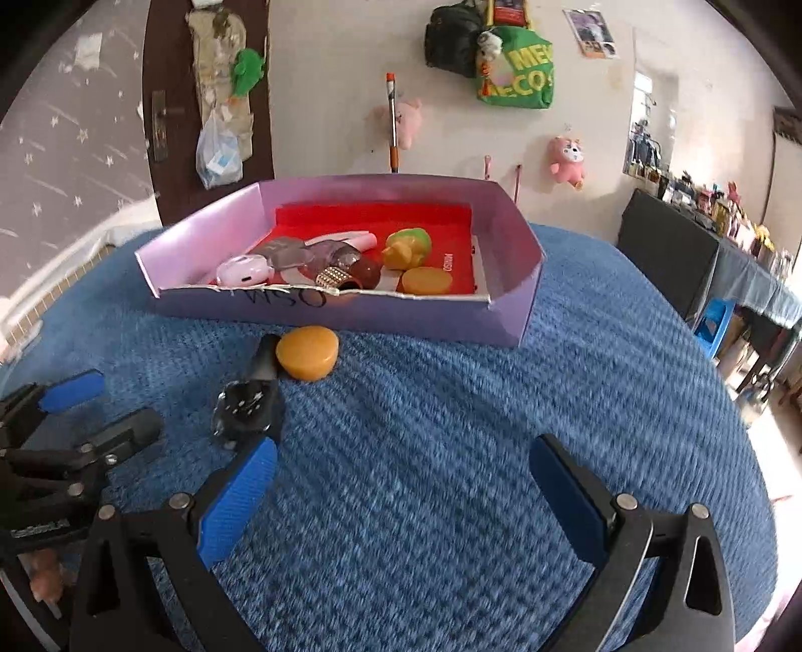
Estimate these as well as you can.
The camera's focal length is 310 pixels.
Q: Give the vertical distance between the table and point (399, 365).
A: 0.0 centimeters
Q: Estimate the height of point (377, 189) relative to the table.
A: 4.7 centimeters
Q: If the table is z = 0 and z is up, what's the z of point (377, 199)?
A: 3.5 centimeters
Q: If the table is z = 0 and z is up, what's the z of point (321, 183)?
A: 5.7 centimeters
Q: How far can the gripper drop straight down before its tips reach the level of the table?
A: 1.5 centimeters
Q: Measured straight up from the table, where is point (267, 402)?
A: 1.7 centimeters
